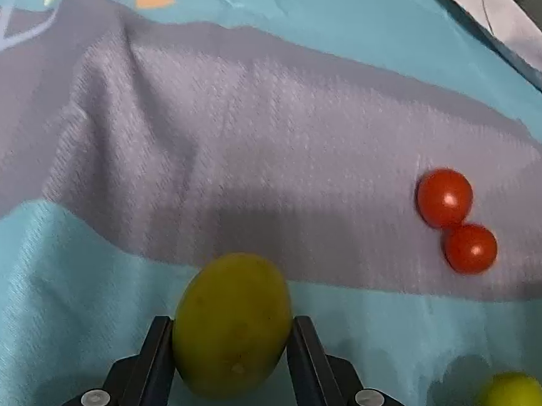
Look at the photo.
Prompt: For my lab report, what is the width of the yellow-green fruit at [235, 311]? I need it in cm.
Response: Edge to edge, the yellow-green fruit at [235, 311] spans 3.3cm.

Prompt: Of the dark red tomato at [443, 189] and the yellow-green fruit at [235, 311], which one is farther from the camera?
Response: Between the dark red tomato at [443, 189] and the yellow-green fruit at [235, 311], the one that lies farther from the camera is the dark red tomato.

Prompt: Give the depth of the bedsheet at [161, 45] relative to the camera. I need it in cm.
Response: The bedsheet at [161, 45] appears at a camera distance of 17.4cm.

